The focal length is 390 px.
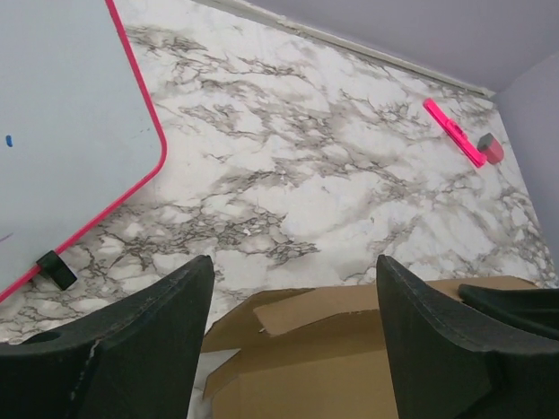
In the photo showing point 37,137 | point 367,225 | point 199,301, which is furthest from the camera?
point 367,225

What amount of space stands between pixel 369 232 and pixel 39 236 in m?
0.358

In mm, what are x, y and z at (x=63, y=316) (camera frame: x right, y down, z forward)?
(-167, 83, 314)

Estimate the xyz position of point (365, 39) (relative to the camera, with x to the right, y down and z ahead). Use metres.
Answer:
(0.147, -0.288, 0.652)

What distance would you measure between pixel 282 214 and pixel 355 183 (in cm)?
13.3

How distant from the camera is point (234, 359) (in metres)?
0.355

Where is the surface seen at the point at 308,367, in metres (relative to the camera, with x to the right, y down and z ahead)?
(0.028, 0.152, 0.371)

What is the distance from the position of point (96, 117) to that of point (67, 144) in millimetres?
29

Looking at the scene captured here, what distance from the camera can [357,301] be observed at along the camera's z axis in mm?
225

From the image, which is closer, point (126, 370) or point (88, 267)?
point (126, 370)

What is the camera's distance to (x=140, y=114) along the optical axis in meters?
0.328

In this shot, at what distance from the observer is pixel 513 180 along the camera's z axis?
744mm

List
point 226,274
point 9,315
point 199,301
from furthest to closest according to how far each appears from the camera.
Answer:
point 226,274 > point 9,315 > point 199,301

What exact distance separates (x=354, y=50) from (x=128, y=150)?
0.447 metres

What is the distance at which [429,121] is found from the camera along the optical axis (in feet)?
2.193

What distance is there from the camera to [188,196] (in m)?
0.401

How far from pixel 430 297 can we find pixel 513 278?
10.84 inches

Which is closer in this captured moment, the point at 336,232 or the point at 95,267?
the point at 95,267

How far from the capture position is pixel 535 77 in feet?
2.588

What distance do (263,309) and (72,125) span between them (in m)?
0.191

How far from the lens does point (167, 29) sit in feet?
1.518

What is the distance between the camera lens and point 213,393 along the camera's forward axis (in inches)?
13.24

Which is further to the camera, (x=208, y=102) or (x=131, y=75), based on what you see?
(x=208, y=102)
